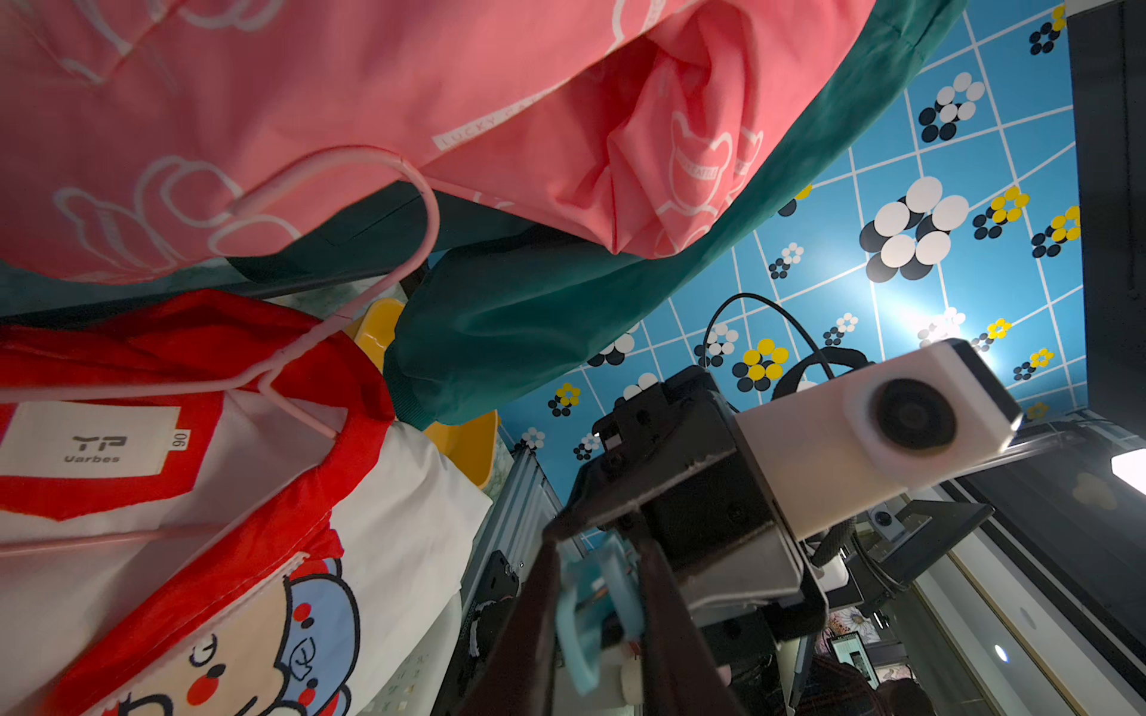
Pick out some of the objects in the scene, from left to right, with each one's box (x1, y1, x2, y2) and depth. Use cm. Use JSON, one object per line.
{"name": "pink patterned garment", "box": [0, 0, 874, 284], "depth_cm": 9.8}
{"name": "red and white shirt", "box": [0, 291, 489, 716], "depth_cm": 24.2}
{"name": "dark green garment", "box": [384, 0, 966, 428], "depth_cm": 26.1}

